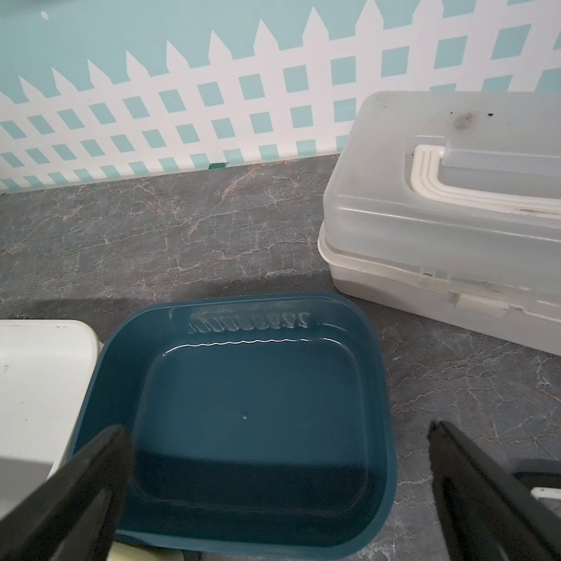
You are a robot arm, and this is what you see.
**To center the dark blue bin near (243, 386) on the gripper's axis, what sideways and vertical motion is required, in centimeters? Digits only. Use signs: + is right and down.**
-3.3, 14.0

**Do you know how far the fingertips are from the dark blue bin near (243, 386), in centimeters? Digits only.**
21.7

